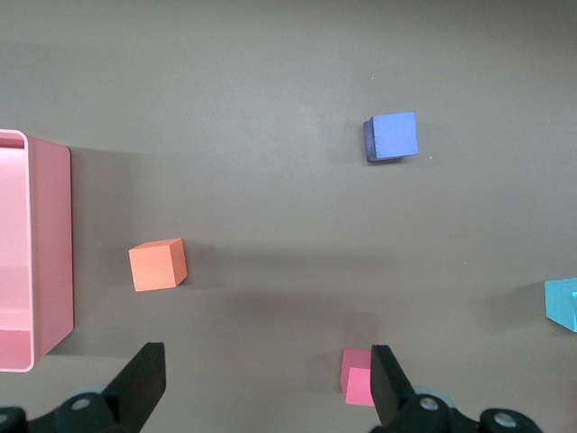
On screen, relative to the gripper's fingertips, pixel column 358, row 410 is lower.
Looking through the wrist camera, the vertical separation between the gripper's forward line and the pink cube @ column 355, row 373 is 8 in down.
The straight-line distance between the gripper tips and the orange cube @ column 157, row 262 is 15 in.
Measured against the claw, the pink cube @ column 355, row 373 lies right.
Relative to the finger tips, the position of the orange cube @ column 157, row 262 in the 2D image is higher.
